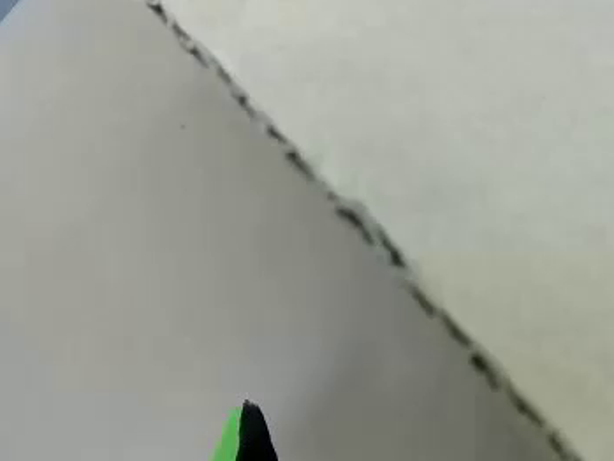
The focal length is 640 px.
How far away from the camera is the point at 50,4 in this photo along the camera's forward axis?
12.80 inches

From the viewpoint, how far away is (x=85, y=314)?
0.973ft

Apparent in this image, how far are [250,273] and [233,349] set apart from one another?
0.033m

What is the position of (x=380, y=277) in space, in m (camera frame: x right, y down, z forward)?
(0.029, 0.019, 0.250)

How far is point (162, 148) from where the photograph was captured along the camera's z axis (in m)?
0.289

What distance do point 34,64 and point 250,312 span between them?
7.37 inches

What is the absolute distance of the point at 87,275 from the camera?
29.8 centimetres

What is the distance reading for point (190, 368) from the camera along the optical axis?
27.5 centimetres

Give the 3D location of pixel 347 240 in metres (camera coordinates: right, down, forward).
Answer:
(0.016, 0.004, 0.256)

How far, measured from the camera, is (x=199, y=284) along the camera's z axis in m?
0.277

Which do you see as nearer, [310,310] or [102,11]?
[310,310]

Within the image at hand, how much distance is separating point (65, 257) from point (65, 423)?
8.3 cm

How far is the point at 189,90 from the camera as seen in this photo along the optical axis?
287 millimetres

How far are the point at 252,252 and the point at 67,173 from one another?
112 mm

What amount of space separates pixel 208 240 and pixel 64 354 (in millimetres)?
100

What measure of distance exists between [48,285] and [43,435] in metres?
0.078

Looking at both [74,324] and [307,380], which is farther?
[74,324]

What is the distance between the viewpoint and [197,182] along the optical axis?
0.923 feet

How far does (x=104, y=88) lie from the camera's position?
30.4 centimetres

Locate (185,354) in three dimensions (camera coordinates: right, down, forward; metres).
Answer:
(-0.054, 0.055, 0.276)

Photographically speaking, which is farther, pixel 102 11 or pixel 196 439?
pixel 102 11
